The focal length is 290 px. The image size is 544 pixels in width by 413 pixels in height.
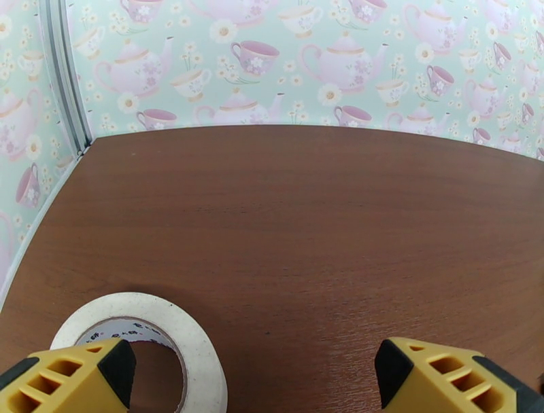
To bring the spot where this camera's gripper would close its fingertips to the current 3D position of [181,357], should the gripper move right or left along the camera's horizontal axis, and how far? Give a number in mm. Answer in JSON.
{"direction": "left", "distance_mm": 44}

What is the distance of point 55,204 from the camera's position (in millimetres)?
272

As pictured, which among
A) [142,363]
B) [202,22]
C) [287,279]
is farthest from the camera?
[202,22]

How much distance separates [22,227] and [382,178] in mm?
458

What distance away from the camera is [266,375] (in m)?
0.161

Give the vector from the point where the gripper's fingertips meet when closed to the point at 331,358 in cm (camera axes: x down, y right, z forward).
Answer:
(4.8, 4.5, 8.0)

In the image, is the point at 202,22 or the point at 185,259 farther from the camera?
the point at 202,22

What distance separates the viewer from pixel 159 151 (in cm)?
34.4

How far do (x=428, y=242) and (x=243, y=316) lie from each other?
187 mm

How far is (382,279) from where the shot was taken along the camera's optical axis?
8.43 inches

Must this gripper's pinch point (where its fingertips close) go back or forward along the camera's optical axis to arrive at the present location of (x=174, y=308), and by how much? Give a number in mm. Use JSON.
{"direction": "forward", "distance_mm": 67}

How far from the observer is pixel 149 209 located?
0.268 metres

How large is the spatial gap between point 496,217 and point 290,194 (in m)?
0.274

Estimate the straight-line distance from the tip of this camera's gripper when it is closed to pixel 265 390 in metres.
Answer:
0.089

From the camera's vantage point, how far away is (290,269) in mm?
223

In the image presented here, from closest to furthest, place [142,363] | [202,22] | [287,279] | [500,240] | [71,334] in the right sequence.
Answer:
[71,334] → [142,363] → [287,279] → [500,240] → [202,22]

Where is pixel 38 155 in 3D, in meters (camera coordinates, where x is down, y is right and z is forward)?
(-0.082, -0.314, 0.303)

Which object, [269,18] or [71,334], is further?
[269,18]

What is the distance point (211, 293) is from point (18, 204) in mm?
293

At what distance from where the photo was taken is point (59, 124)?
34.4 cm

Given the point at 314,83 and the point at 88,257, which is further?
the point at 314,83

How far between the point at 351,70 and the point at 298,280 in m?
0.328

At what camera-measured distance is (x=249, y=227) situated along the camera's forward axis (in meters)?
0.254

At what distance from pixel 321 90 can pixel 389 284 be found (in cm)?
30.8

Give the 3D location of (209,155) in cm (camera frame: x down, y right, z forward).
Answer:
(-6.9, -6.0, 33.5)

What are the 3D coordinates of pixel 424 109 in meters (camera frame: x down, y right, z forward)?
(-0.184, 0.290, 0.416)

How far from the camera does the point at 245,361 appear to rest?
0.169 meters
